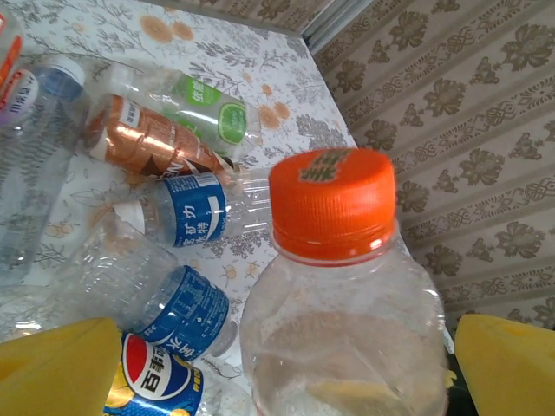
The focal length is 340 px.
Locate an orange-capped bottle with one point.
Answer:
(342,295)

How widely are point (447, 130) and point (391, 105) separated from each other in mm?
118

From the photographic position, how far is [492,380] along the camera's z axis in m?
0.079

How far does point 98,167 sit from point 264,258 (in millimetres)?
197

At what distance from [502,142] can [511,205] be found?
10.8cm

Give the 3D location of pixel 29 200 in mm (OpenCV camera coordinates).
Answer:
(-194, -6, 258)

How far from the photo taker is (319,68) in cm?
74.6

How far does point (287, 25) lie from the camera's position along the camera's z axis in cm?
66.2

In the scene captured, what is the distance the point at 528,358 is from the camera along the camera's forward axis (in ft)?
0.223

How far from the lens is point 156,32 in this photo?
0.412 metres

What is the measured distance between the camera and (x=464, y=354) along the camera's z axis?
0.091m

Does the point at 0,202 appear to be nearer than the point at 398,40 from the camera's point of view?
Yes

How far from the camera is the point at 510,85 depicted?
533 mm

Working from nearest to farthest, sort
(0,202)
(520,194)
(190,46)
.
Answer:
(0,202), (190,46), (520,194)

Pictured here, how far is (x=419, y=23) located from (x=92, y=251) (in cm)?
63.5

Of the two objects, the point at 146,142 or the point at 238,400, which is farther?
the point at 238,400

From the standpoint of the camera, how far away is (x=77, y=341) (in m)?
0.076

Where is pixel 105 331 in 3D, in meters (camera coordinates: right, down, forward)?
(-0.046, 0.032, 0.087)
